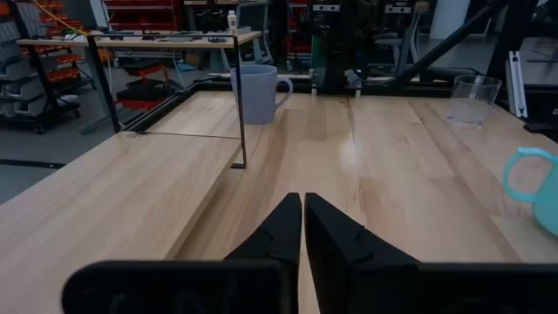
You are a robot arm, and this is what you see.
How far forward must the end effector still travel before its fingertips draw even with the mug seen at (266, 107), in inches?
17.4 inches
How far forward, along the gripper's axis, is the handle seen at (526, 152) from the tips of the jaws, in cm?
18.2 centimeters
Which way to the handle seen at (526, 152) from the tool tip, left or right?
Right
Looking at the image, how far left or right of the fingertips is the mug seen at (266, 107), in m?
Left 0.040 meters
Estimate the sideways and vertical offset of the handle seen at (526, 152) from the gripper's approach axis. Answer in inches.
Right 9.7 inches and down 1.5 inches
